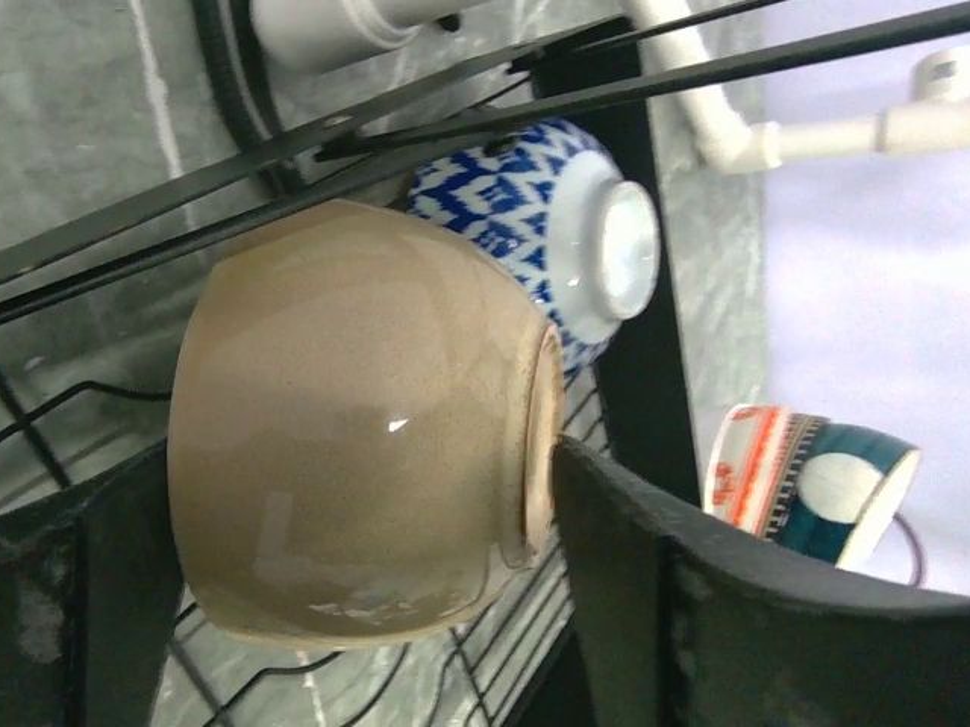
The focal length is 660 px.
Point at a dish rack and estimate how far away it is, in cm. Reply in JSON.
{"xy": [466, 670], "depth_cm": 32.1}
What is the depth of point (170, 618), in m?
0.126
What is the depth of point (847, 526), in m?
0.359
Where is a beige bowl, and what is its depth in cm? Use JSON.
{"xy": [367, 379], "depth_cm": 11.2}
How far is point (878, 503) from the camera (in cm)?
36.7
